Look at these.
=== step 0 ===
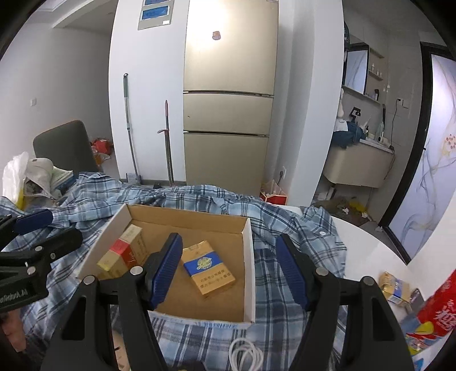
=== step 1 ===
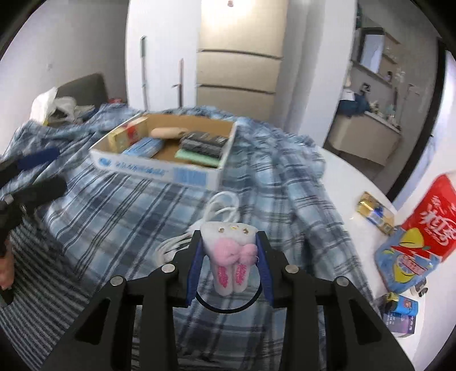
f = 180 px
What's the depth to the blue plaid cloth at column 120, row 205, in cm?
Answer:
20.9
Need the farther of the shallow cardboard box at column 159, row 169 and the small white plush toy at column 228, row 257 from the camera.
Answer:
shallow cardboard box
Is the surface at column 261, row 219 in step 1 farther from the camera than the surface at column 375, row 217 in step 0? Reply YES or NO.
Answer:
NO
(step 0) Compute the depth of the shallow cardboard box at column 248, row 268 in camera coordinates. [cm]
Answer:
23.1
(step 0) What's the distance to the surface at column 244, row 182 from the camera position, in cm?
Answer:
118.2
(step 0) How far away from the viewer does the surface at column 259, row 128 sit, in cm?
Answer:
98.3
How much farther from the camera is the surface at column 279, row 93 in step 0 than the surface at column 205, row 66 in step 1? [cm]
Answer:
41.1
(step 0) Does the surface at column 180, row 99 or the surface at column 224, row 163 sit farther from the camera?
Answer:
surface at column 180, row 99
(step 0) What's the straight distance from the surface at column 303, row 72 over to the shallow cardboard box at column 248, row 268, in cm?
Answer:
128.9
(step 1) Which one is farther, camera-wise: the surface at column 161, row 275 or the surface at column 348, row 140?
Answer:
surface at column 348, row 140
